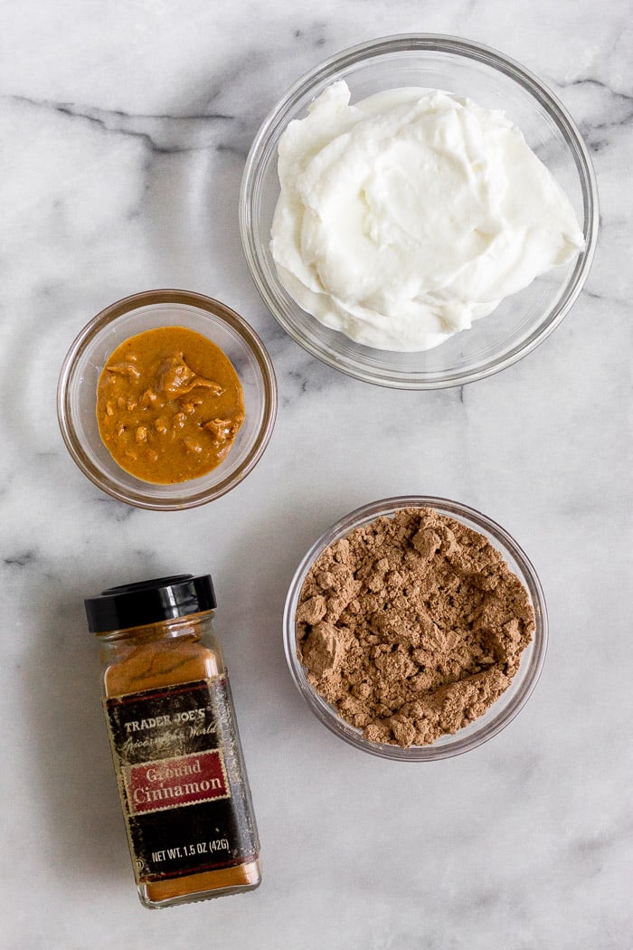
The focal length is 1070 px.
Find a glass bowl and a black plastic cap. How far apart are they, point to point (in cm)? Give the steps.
Glass bowl: pixel (485, 91), depth: about 38.4 cm
Black plastic cap: pixel (149, 603), depth: about 35.2 cm
Gap across the image: about 21.3 cm
Depth gap = 38.4 - 35.2 = 3.2 cm
Straight-line distance = sqrt(gap across the image^2 + depth gap^2) = sqrt(21.3^2 + 3.2^2) = 21.5 cm
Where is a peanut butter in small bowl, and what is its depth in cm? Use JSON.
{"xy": [169, 404], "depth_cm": 36.9}
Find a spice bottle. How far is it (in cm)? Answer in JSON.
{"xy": [174, 742], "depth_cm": 35.3}
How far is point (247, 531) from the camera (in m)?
0.40
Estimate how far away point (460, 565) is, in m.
0.37
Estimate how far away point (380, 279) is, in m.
0.35
